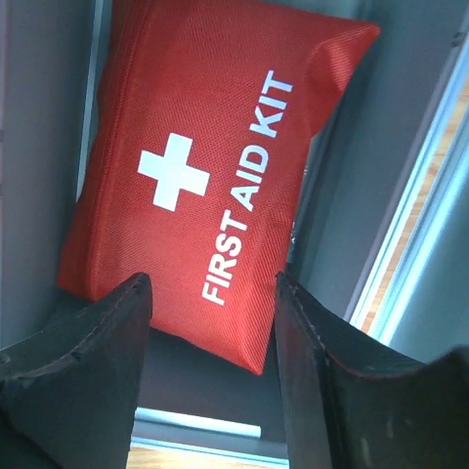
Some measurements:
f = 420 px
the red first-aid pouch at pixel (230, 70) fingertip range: 97 millimeters
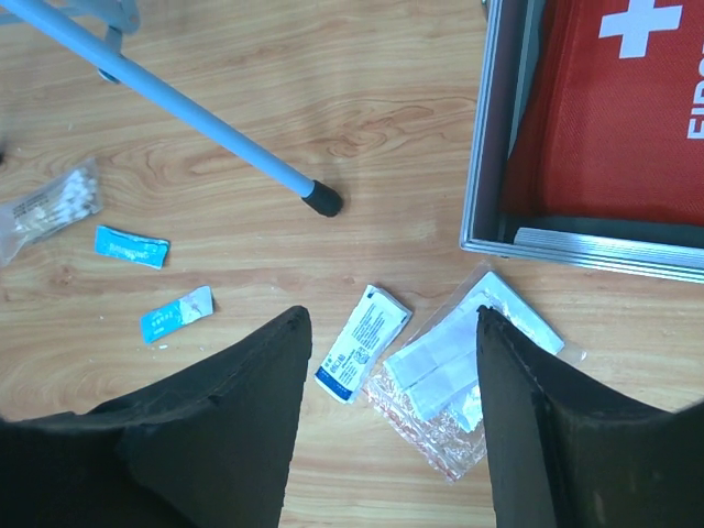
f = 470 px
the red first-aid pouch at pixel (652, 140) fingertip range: 163 millimeters
